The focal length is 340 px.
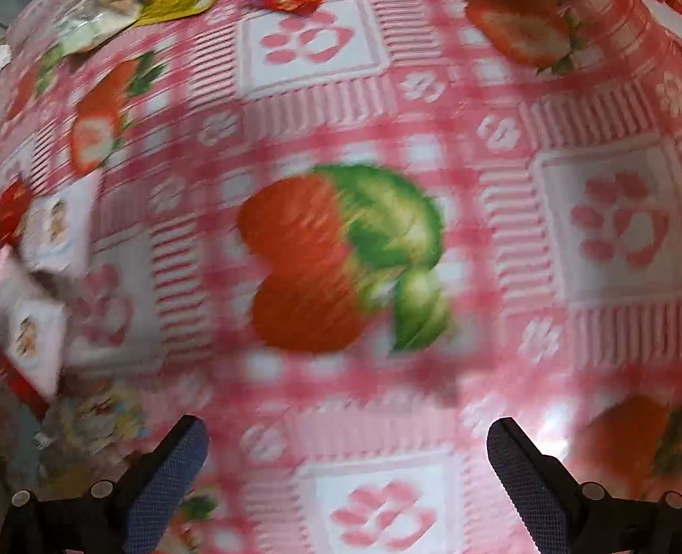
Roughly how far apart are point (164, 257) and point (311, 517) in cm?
14.0

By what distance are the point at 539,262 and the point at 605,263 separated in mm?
37

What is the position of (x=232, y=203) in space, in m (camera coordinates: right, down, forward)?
(-0.046, -0.032, 0.137)

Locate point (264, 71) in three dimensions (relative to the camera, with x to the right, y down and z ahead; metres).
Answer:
(-0.036, -0.100, 0.137)

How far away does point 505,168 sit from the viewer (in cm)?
12.4

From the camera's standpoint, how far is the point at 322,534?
0.126 metres

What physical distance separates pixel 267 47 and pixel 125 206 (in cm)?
10.6

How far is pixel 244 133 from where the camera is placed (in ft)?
0.451

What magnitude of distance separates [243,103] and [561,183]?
147 millimetres

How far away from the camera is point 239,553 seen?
0.130m

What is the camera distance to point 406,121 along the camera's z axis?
0.130 meters

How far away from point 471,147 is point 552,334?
86mm

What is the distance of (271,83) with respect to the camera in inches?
5.38

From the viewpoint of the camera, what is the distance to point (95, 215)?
0.145m

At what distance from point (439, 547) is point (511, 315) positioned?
120mm

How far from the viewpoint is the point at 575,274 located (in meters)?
0.120

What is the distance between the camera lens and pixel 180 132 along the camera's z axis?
14.1cm

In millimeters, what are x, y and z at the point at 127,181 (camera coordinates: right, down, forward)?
(-109, -53, 143)
